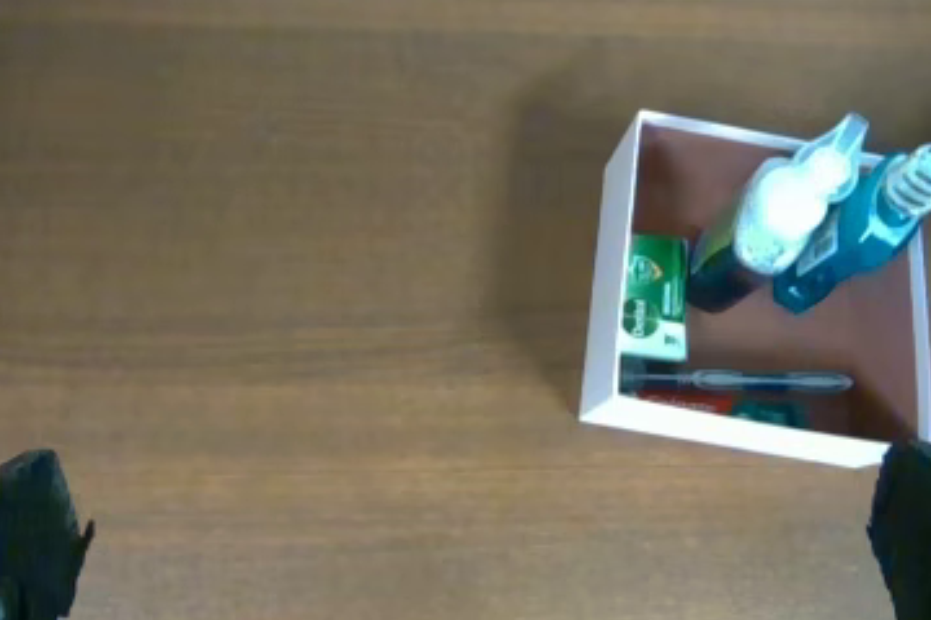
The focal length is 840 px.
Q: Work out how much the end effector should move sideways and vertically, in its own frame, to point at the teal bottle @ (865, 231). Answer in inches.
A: Go 8.6 in to the right and 6.3 in down.
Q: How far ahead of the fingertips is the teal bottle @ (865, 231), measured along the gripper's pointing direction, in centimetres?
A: Roughly 35.8 cm ahead of the tips.
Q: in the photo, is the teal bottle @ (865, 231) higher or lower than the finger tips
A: The teal bottle @ (865, 231) is higher in the photo.
